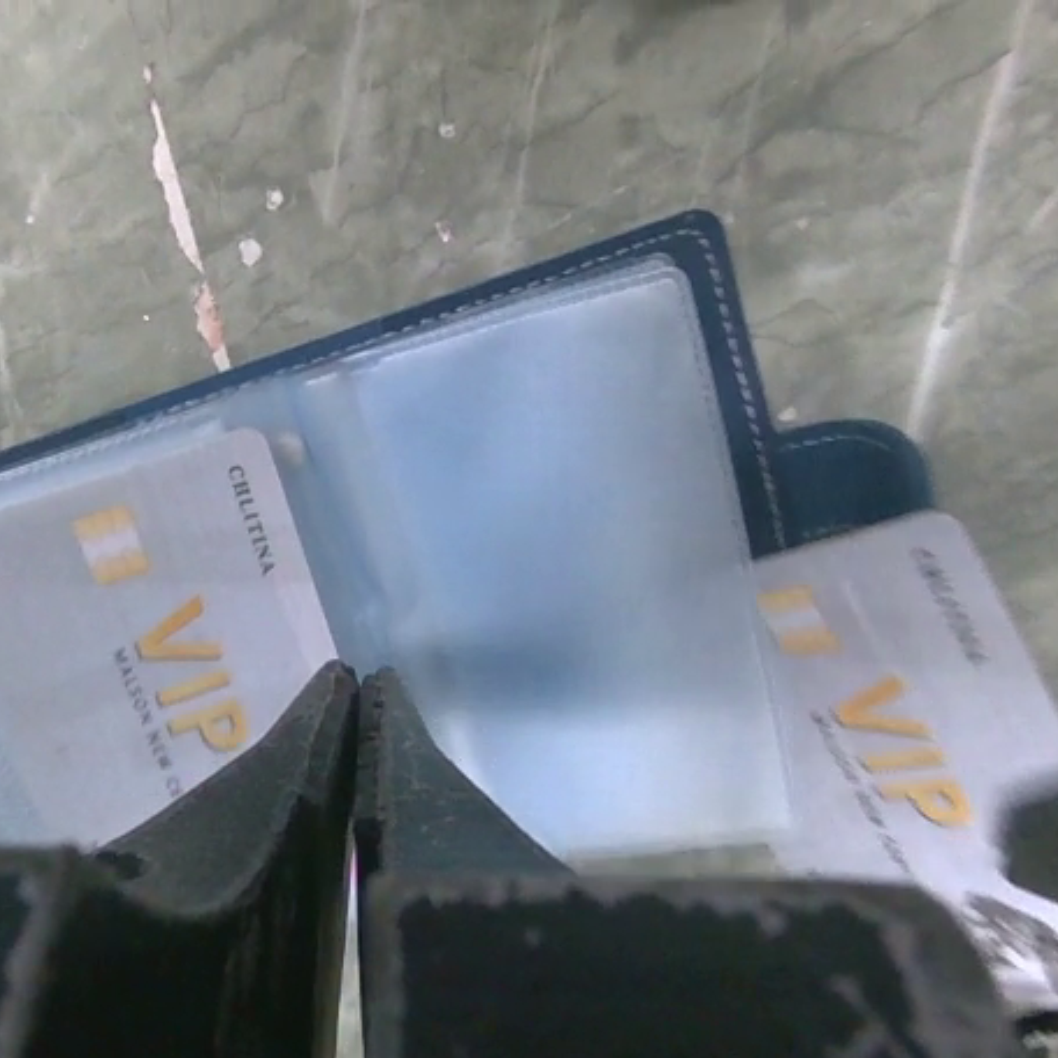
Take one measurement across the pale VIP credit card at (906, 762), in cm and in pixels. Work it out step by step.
Physical span ≈ 8.3 cm
Edge pixels: (796, 551), (1035, 1007)
Span in pixels = sqrt((1035 - 796)^2 + (1007 - 551)^2) = 515 px
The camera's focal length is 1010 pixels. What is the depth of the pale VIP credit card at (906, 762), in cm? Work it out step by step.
Distance from the camera = focal length * physical span / span in pixels = 1010 * 8.3 / 515 = 16.3 cm
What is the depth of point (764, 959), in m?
0.032
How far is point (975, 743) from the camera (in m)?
0.144
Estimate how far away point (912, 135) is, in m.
0.163
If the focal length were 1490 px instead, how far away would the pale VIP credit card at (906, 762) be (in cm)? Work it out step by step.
Distance from the camera = focal length * physical span / span in pixels = 1490 * 8.3 / 515 = 24.0 cm
